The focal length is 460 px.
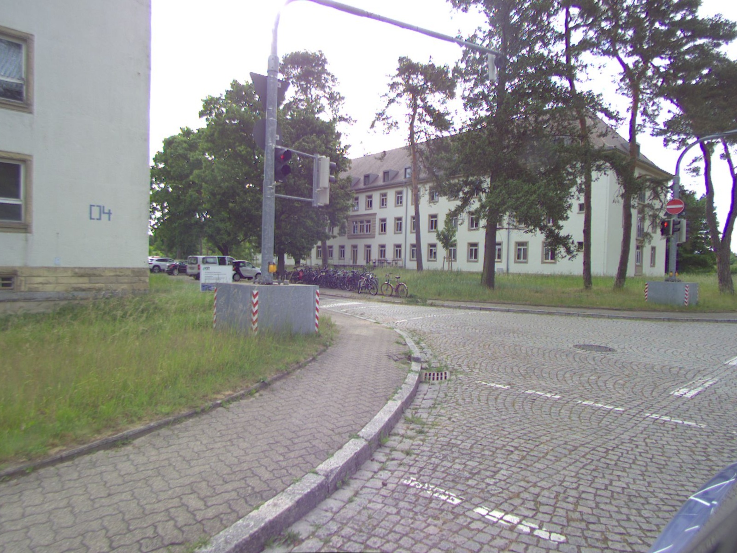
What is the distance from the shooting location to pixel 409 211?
6010 centimetres

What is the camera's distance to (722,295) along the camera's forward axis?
2178cm

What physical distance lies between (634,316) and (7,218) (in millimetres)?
21680

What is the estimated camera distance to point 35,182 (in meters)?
13.1

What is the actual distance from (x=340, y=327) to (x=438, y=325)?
3047 mm

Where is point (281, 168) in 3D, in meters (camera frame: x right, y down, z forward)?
(-1.56, -1.86, 8.12)

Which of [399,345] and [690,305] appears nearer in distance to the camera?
[399,345]

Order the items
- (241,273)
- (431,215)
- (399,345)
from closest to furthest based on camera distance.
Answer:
(399,345)
(241,273)
(431,215)

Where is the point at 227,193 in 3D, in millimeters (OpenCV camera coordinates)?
(-8476, -4806, 26982)

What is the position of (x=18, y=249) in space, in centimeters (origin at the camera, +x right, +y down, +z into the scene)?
(-1039, -76, 1287)

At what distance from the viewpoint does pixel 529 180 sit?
20031 millimetres

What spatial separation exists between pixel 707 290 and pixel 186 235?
43.8 metres

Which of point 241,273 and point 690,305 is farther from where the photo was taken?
point 241,273

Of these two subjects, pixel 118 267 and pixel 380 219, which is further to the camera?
pixel 380 219

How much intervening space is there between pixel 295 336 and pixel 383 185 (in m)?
56.6

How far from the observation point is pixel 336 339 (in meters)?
8.79

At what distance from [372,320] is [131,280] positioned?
863 cm

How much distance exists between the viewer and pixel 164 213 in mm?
48979

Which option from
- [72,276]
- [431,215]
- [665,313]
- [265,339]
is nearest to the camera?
[265,339]

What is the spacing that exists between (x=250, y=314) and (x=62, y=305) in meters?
9.25

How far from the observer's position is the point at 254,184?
2678cm

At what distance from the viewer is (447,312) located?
1483 cm

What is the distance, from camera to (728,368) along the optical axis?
737 centimetres
